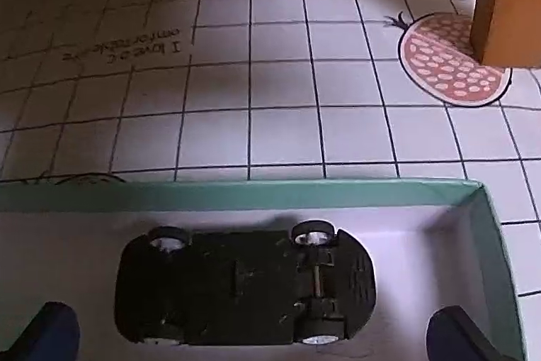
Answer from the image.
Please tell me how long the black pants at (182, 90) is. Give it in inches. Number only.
No black pants in this image
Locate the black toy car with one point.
(244, 286)
